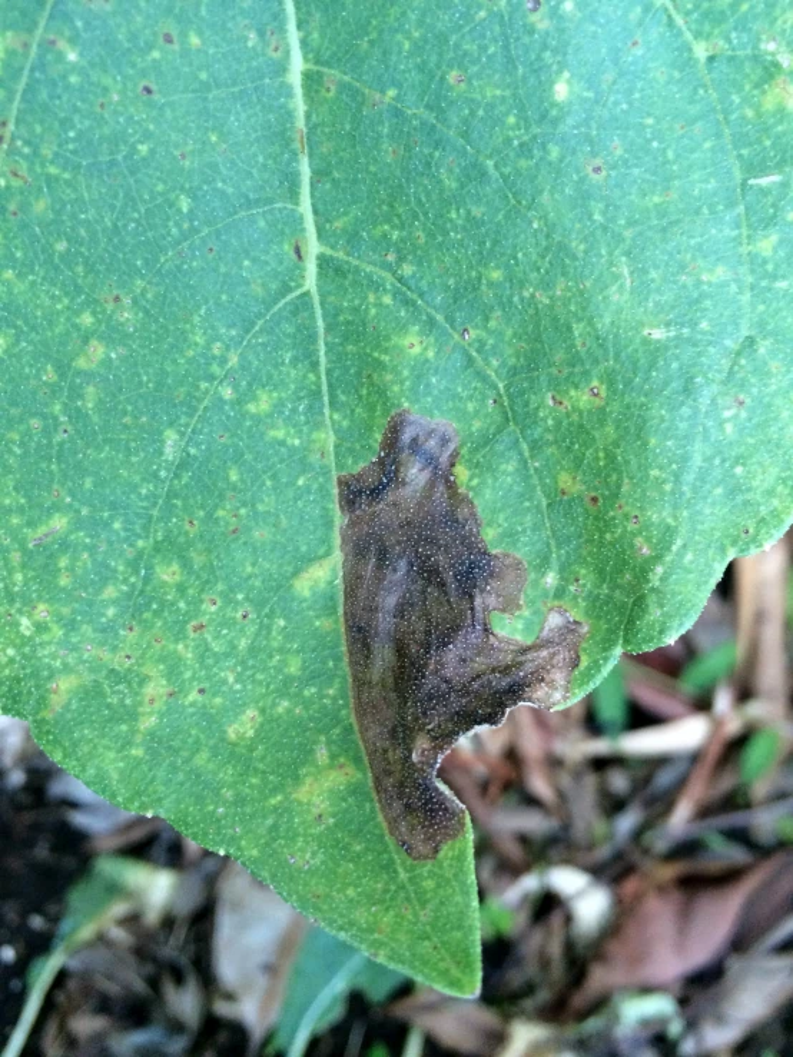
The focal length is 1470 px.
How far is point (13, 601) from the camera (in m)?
0.164
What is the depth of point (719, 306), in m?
0.161
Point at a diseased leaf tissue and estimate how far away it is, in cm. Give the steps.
Location: (430, 625)
Endpoints: (417, 415), (434, 857)
Apparent size = √((434 - 417)² + (857 - 415)²) = 442 px
Actual size ≈ 5.0 cm
Depth = focal length × actual size / apparent size = 1470 × 5.0 / 442 = 16.6 cm
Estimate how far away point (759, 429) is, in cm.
16.2
